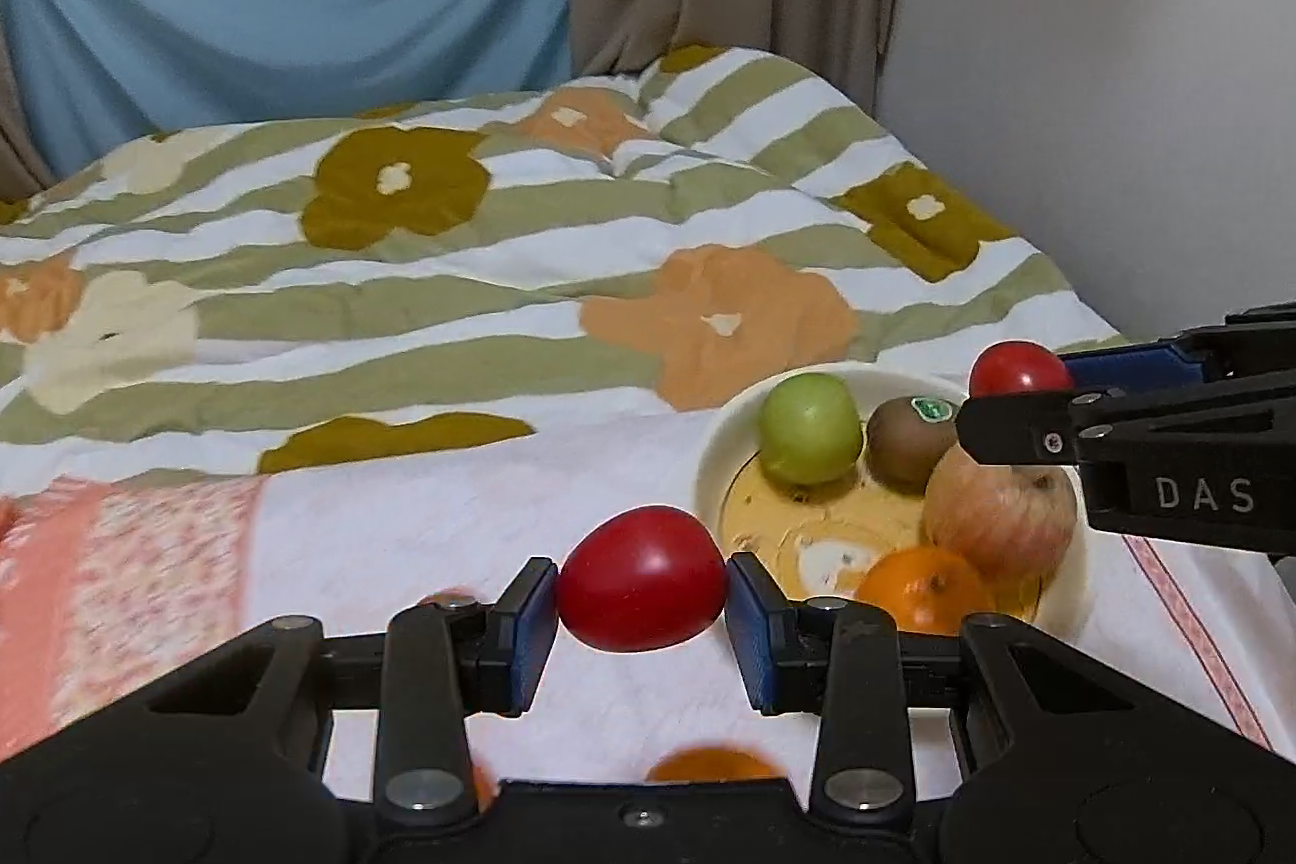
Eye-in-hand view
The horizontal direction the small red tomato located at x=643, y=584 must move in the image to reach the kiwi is right.
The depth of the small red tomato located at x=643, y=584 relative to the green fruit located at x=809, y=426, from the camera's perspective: closer.
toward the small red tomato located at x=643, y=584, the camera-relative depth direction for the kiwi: closer
